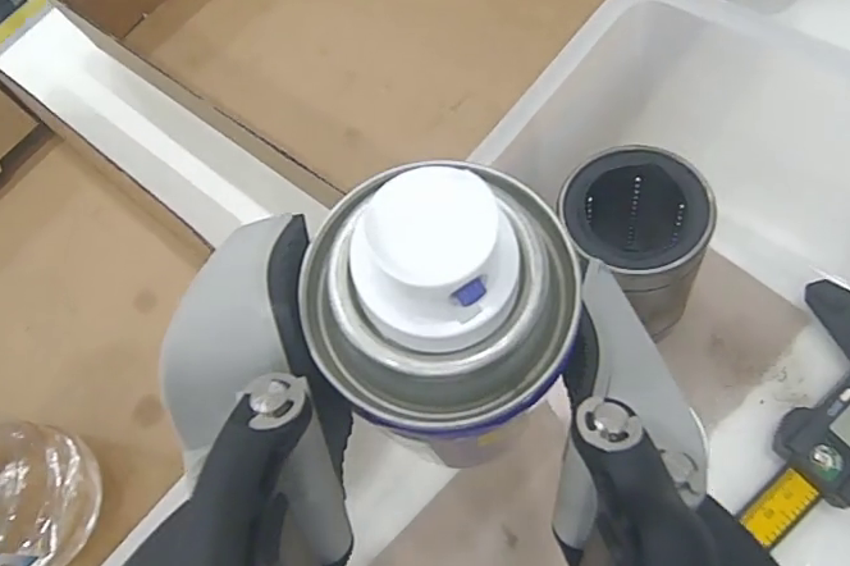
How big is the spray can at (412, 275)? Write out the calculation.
Physical size ≈ 4.6 cm
Edge pixels: (330, 212), (552, 384)
Apparent size = √((552 − 330)² + (384 − 212)²) = 281 px
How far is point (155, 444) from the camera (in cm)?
27.3
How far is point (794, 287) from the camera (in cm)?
25.0
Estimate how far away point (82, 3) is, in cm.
36.3
